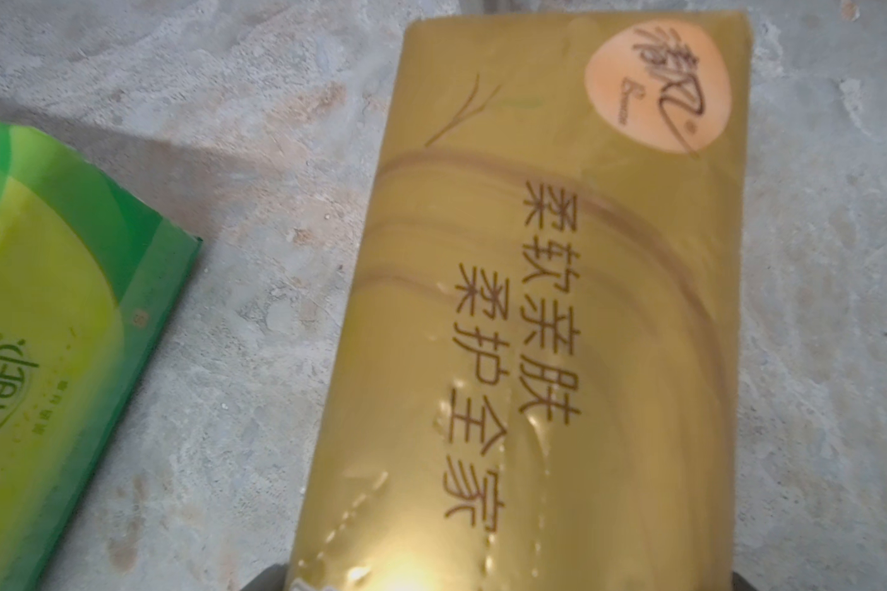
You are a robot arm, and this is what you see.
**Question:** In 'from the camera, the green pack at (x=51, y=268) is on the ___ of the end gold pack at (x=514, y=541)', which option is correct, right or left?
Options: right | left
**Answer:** left

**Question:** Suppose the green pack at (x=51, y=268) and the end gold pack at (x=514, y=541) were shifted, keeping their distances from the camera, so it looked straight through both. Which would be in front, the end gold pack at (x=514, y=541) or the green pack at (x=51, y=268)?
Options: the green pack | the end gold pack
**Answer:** the end gold pack

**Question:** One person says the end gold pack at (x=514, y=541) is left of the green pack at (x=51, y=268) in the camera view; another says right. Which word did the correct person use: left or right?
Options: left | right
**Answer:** right

